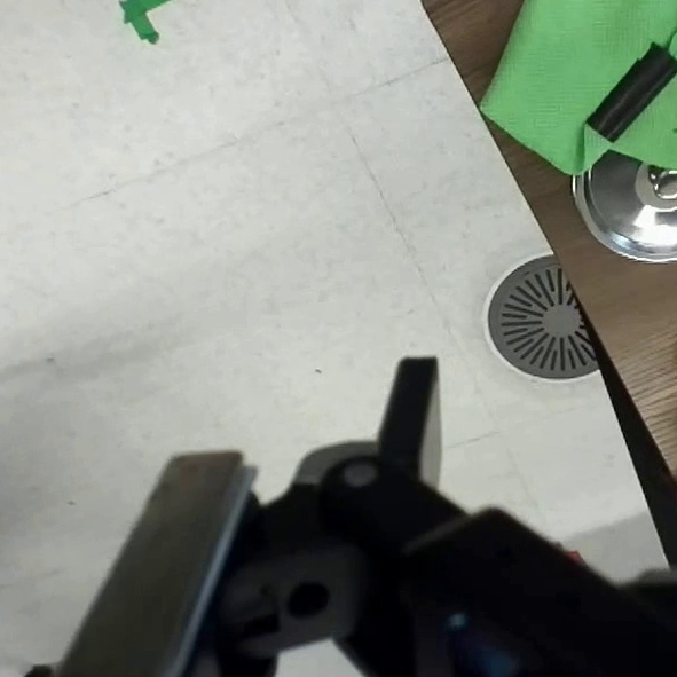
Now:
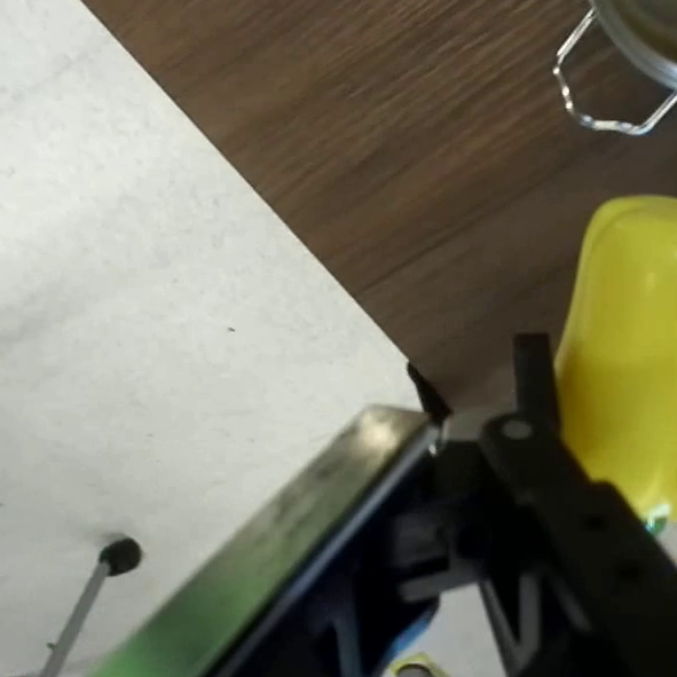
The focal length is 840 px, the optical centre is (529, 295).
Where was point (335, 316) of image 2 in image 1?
hidden
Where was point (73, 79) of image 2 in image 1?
[234, 154]
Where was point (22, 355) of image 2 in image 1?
[127, 373]
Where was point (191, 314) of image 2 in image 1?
[287, 353]
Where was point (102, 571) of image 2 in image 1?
hidden
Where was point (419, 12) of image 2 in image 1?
out of view
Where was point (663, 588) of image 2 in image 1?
on the gripper
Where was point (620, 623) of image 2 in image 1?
on the gripper
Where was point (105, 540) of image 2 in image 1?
hidden
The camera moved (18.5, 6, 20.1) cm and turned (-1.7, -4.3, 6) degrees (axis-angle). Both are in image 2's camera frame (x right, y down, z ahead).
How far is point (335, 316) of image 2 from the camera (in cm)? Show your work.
In image 1: hidden, so can't triangulate
Depth ≈ 112.6 cm
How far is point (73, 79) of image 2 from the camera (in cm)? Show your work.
In image 1: (234, 154)
Lens distortion: small
With the camera's turn undone = (234, 154) rotated by (1.7, 4.3, -6) degrees = (288, 160)
Disparity in x = 288 - 73 = 215 px
Pixels from centre = 288 - 529 = -241 px
Depth = (focal length · move right - pixels from centre · move ahead) / disparity = (840 · 18.5 - (-241) · 20.1) / 215 = (15540 - (-4844.1)) / 215 = 20384.1 / 215 = 94.8 cm
